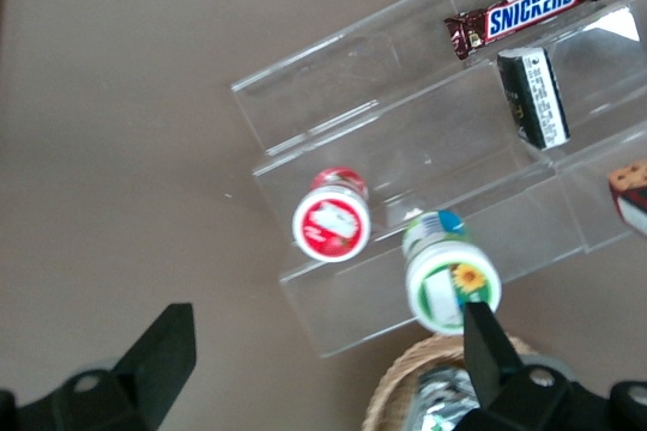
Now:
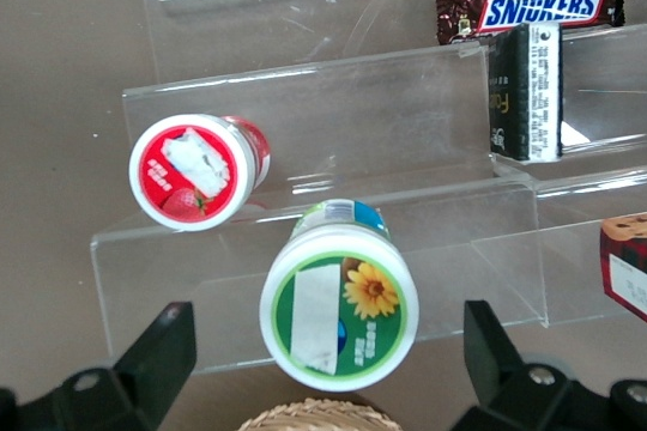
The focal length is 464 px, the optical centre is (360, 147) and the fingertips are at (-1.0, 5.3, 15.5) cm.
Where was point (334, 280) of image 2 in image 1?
[446, 278]
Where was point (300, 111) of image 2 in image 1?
[376, 149]
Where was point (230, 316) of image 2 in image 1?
[379, 301]
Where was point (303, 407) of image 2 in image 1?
[434, 340]
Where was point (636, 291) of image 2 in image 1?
[637, 220]
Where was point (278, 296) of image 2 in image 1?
[418, 294]
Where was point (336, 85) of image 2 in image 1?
[395, 123]
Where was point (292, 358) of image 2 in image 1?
[436, 322]
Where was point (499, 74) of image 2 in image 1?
[510, 90]
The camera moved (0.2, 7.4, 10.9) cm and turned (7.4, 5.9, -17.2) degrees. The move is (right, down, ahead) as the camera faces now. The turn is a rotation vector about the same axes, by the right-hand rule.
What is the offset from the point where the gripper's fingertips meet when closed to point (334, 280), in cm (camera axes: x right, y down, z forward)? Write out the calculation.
Same point in image 1: (446, 278)
Lens distortion: small
Without the rotation = (446, 278) rotated by (-7.4, -5.9, 17.2) degrees = (348, 357)
Parallax in y = 357 − 280 = 77 px
Pixels from centre = 357 − 147 = 210 px
Depth = (focal length × move down − pixels from centre × move ahead) / parallax = (464 × 7.4 − 210 × 10.9) / 77 = (3433.6 − 2289) / 77 = 1144.6 / 77 = 14.9 cm
Right of the camera = (x − centre x) × depth / focal length = (334 − 360) × 14.9 / 464 = -0.8 cm
Down from the camera = (y − centre y) × depth / focal length = (280 − 147) × 14.9 / 464 = 4.3 cm
Offset = (right, down, depth) − fingertips = (-0.8, 4.3, 14.9) − (-1.0, 5.3, 15.5) = (0.2, -1.0, -0.6) cm
Between the fingers? maybe
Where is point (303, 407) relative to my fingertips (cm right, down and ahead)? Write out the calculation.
Same point in image 1: (434, 340)
Lens distortion: small, but the point shifts too little to triangulate reliably
Depth ≈ 36.7 cm
Right of the camera ≈ -4.5 cm
Down from the camera ≈ 20.8 cm
Offset = (right, down, depth) − fingertips = (-4.5, 20.8, 36.7) − (-1.0, 5.3, 15.5) = (-3.5, 15.5, 21.2) cm
Between the fingers? no
